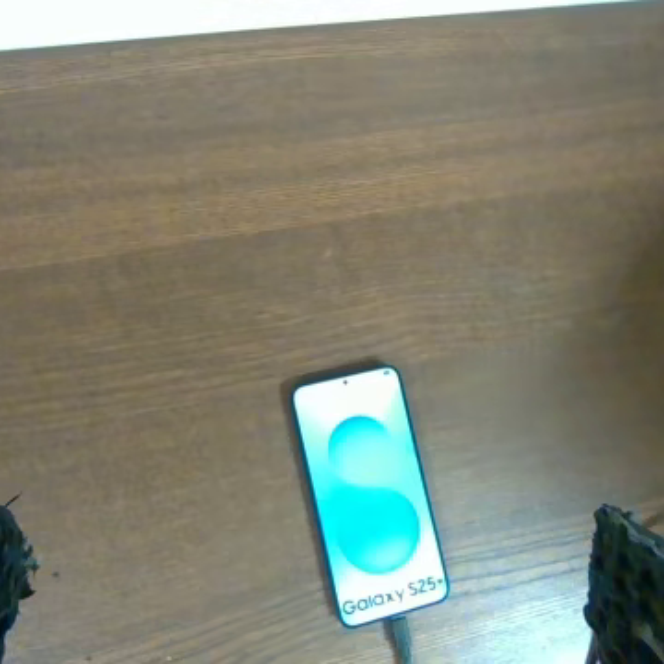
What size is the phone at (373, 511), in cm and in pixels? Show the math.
Physical size ≈ 15.6 cm
Edges: (342, 376), (397, 613)
Size in the image = √((397 − 342)² + (613 − 376)²) = 243 px
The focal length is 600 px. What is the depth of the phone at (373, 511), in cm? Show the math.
Depth = focal length × physical size ÷ size in the image = 600 × 15.6 ÷ 243 = 38.5 cm
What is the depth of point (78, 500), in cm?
36.7
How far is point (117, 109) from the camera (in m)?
0.40
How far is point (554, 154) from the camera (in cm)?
45.6
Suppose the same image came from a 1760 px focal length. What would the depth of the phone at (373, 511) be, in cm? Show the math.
Depth = focal length × physical size ÷ size in the image = 1760 × 15.6 ÷ 243 = 113.0 cm
